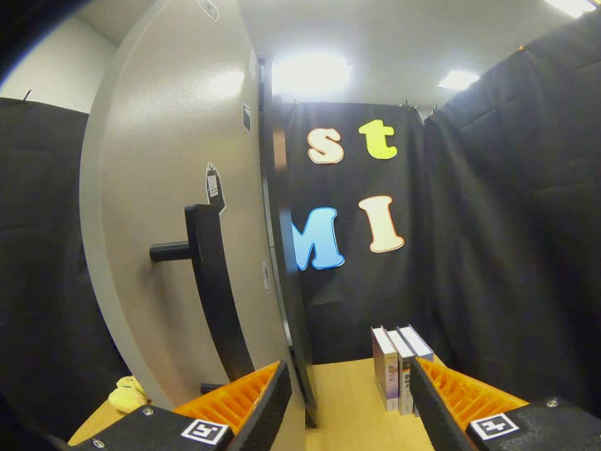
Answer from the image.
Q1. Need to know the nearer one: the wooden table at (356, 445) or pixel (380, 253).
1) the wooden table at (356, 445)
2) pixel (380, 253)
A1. 1

